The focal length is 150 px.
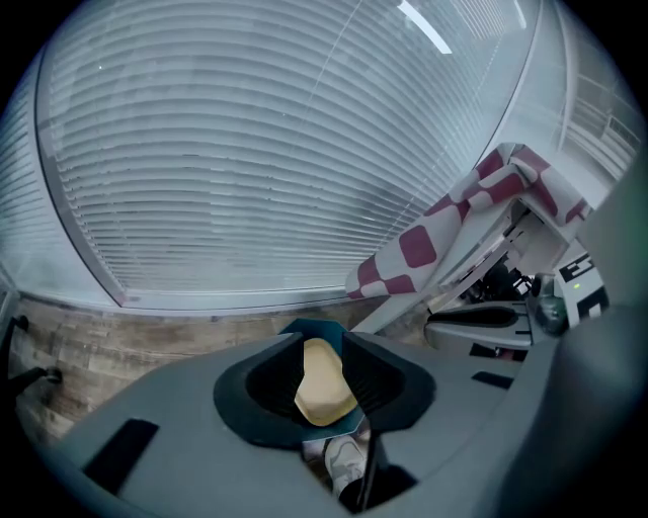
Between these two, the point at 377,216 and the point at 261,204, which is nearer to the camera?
the point at 261,204

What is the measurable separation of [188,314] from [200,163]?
23.71 inches

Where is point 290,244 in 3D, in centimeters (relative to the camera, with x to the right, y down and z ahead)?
(-11.6, -4.3, 48.0)

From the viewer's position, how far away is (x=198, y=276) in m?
0.441

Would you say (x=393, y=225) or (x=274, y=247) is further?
(x=393, y=225)

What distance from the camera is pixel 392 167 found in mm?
363

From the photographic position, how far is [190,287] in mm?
463

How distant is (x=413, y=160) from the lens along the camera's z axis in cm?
35.5

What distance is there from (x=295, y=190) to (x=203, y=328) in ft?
2.093

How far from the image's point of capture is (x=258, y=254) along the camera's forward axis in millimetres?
467

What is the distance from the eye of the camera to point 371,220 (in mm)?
510

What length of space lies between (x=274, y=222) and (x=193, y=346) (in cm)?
56.9

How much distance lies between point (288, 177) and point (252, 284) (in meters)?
0.442

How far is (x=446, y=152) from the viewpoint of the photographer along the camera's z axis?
1.125ft

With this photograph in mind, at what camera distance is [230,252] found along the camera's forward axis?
0.421 meters

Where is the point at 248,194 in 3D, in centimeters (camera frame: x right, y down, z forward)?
(-17.9, -14.5, 31.4)

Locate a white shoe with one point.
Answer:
(346, 460)

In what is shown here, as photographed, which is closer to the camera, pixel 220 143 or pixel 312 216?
pixel 220 143
